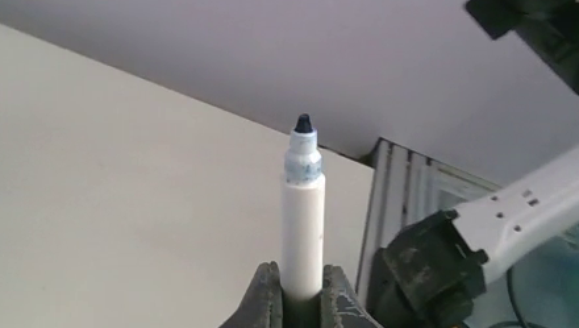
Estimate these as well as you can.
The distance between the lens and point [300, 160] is 108 mm.
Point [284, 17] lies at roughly 735 mm from the camera.
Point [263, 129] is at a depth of 757 mm.
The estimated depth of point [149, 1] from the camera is 756 mm.
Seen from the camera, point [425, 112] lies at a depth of 776 mm.
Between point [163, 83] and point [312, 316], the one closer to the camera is point [312, 316].
